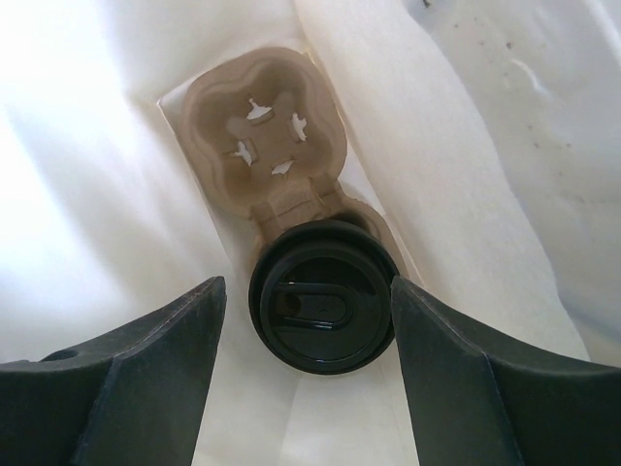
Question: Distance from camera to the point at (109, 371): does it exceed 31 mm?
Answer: yes

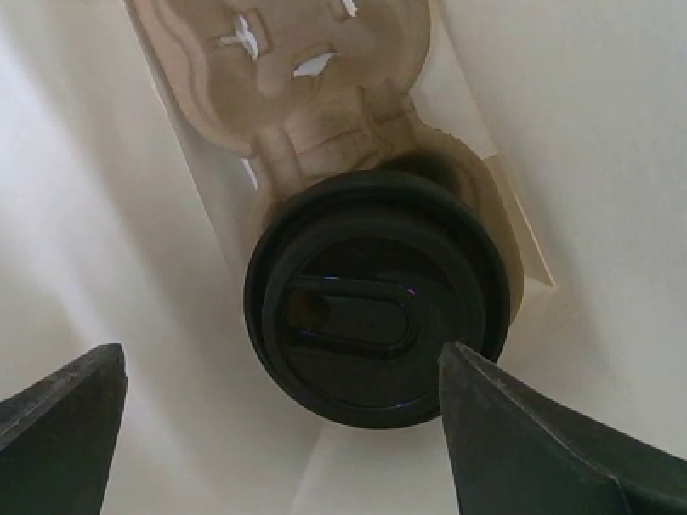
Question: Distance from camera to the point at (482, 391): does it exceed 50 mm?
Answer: yes

